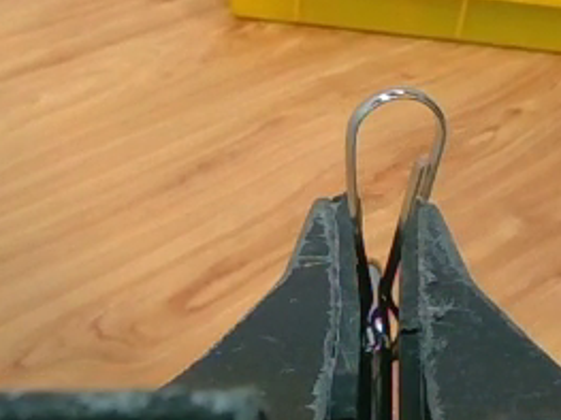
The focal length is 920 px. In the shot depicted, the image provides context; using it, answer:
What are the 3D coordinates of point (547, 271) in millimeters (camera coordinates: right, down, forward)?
(159, 37, 540)

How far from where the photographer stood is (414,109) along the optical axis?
638 mm

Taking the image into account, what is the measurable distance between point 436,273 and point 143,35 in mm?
598

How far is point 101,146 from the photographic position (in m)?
0.591

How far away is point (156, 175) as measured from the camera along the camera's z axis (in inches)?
22.64

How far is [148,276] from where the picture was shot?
0.521m

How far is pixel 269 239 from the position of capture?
0.545 m

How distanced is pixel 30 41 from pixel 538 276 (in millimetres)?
384

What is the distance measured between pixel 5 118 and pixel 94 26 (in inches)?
4.45

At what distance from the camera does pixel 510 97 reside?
0.658 metres

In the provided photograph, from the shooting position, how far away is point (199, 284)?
1.704 feet

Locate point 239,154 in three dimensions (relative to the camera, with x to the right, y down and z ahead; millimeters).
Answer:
(-24, -36, 595)

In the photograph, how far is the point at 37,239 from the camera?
534 millimetres

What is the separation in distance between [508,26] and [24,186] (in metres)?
0.365
